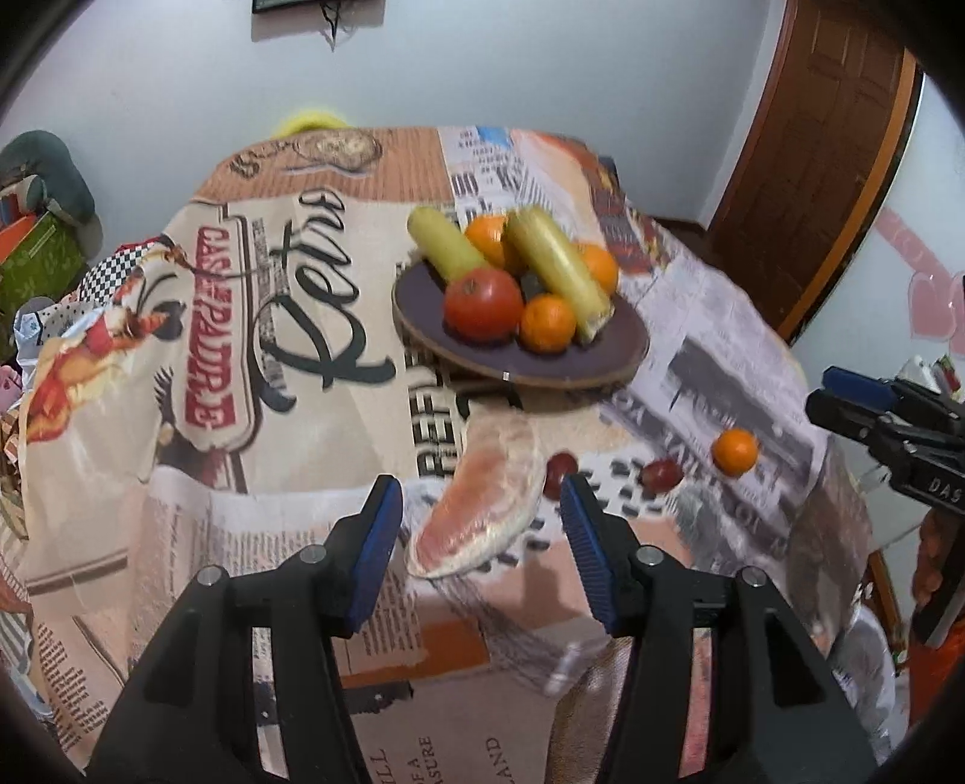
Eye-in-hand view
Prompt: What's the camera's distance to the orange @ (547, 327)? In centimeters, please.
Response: 22 cm.

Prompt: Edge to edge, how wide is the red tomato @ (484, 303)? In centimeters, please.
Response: 5 cm.

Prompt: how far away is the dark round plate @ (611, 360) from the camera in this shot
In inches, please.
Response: 9 in.

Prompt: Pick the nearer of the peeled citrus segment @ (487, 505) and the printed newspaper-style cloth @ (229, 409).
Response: The peeled citrus segment.

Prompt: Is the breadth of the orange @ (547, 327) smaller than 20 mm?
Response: No.

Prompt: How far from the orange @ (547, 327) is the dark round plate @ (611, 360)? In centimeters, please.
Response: 5 cm.

